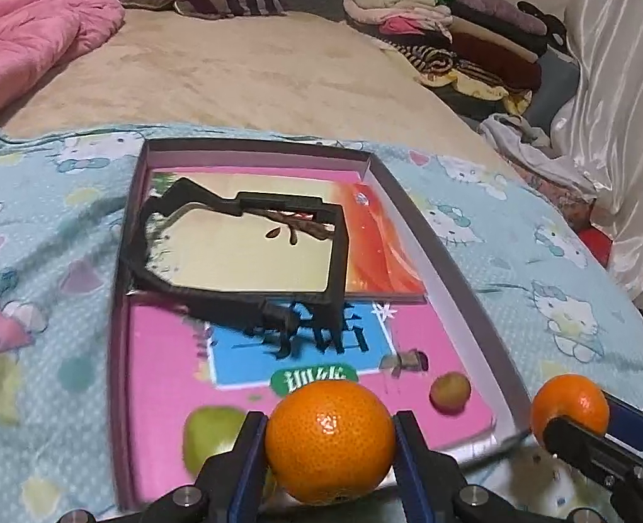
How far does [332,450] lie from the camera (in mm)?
91

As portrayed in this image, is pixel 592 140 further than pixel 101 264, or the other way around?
pixel 592 140

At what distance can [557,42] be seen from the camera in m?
1.43

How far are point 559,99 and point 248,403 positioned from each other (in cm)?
189.2

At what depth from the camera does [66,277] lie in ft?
0.67

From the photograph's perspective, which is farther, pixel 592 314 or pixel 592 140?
pixel 592 140

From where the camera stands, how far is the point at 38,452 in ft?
0.44

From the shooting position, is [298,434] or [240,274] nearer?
[298,434]

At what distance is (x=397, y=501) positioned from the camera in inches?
6.19

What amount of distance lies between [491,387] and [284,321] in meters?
0.14

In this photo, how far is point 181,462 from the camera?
157 millimetres

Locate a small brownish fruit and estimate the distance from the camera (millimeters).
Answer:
(449,389), 206 millimeters

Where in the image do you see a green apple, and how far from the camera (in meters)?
(210, 435), 0.137 meters

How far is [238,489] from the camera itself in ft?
0.25

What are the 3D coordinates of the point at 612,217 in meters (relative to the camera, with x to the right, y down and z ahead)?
(1.182, -0.232, 1.256)

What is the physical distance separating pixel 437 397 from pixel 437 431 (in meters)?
0.02

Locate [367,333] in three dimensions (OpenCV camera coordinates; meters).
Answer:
(0.030, 0.046, 0.246)

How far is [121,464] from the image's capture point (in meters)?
0.13

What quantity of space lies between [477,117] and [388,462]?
1.68 metres

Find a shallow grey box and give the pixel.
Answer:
(468,296)
